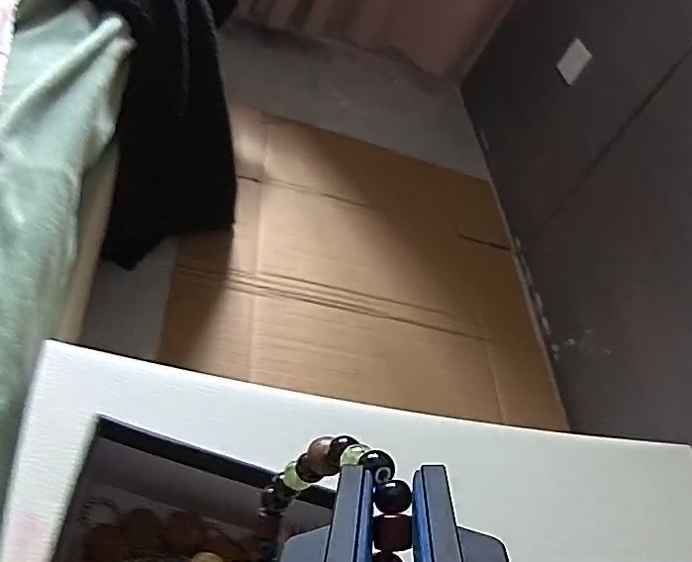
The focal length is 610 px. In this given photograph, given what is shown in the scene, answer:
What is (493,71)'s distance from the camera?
60.52 inches

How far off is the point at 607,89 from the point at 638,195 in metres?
0.27

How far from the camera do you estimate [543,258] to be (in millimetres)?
1183

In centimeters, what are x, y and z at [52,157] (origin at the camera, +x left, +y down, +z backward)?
(19.1, -8.2, -35.9)

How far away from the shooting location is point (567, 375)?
3.402 ft

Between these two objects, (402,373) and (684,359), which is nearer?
(684,359)

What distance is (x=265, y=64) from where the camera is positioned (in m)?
1.40

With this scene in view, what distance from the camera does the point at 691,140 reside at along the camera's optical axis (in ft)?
2.84

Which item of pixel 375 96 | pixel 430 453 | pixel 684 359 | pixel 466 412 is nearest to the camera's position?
pixel 430 453

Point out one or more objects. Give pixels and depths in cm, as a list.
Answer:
- black jewelry box [146,533]: 21.0 cm
- floor [344,271]: 103.6 cm

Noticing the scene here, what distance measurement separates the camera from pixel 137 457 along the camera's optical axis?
0.21 meters

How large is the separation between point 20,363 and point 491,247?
1.10m

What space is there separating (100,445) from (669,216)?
933 mm

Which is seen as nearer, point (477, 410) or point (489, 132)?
point (477, 410)

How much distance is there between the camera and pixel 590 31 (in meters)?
1.17

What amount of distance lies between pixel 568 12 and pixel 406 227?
2.174ft

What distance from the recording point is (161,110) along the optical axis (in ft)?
2.05

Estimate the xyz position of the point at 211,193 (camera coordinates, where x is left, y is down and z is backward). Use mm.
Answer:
(198, -129, -875)
